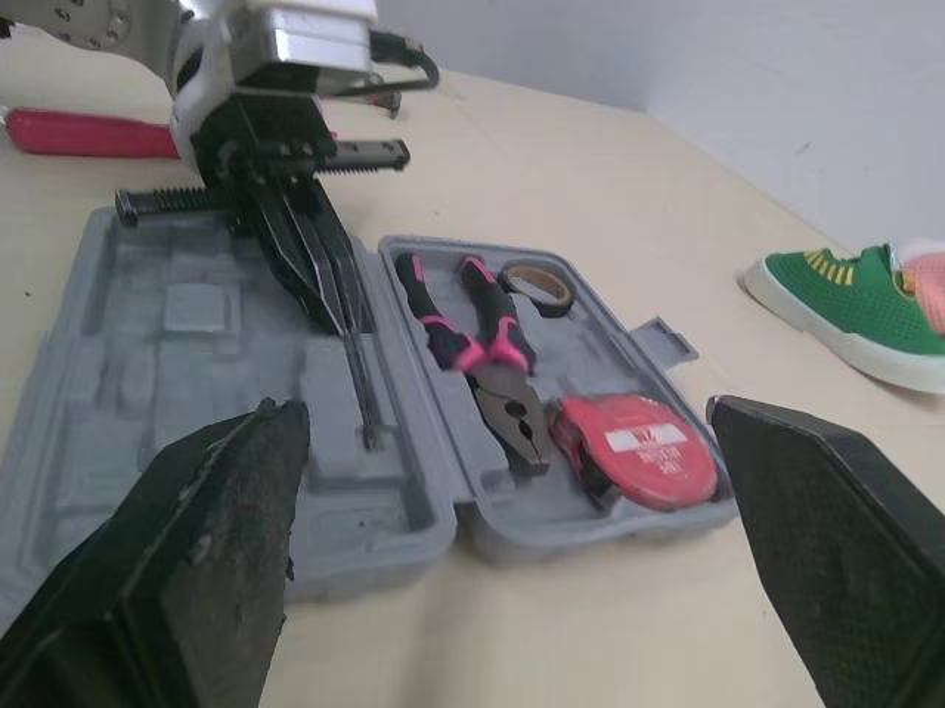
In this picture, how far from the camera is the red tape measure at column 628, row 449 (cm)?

Looks like 22.3 cm.

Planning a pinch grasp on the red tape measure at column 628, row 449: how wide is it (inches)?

About 2.3 in.

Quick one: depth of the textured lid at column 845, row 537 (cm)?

I'd say 6.6 cm.

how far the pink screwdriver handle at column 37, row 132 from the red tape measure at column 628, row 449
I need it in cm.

Approximately 33.6 cm.

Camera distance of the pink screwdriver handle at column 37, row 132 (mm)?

It's 307 mm away.

